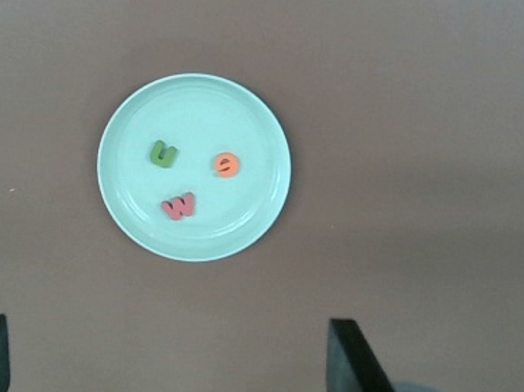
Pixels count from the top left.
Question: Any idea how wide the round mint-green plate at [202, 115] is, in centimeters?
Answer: Close to 19.8 cm.

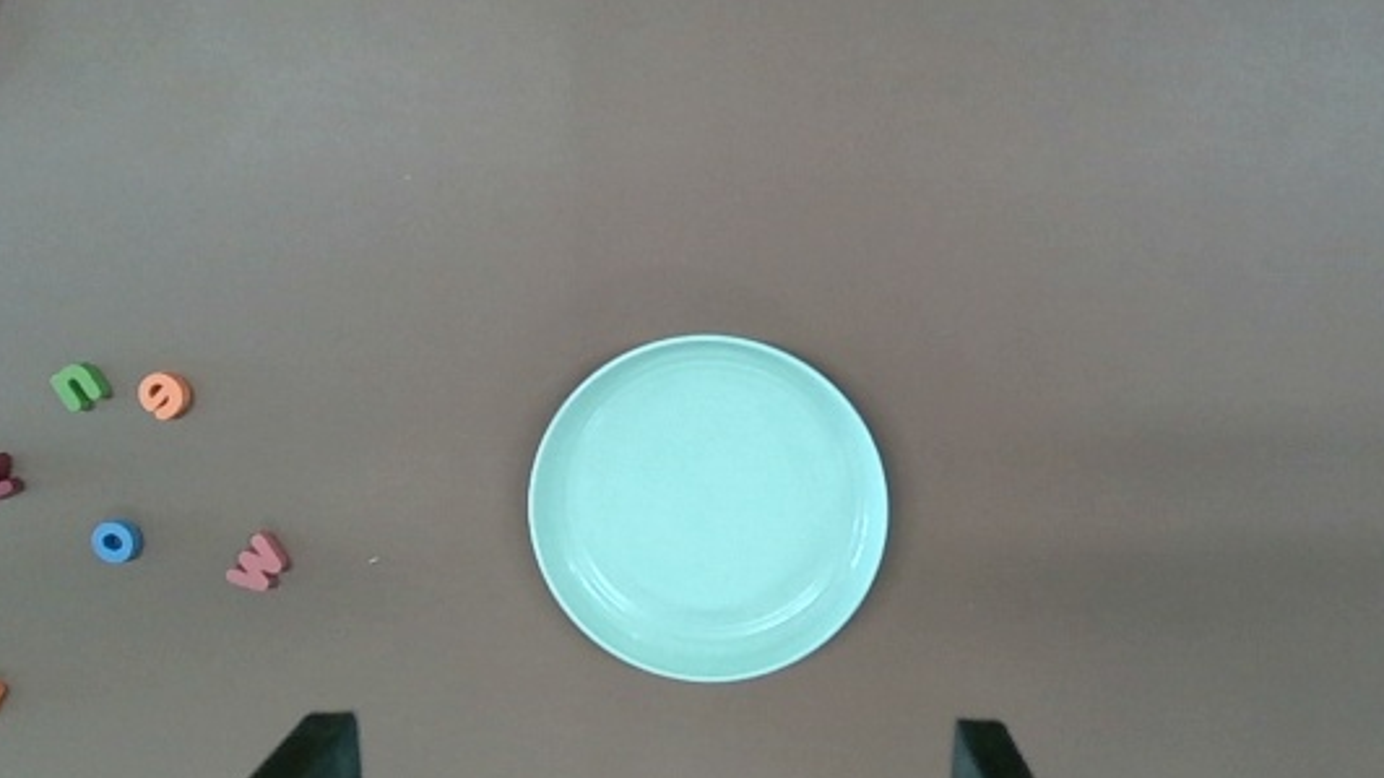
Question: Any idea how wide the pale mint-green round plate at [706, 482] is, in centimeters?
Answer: Close to 19.9 cm.

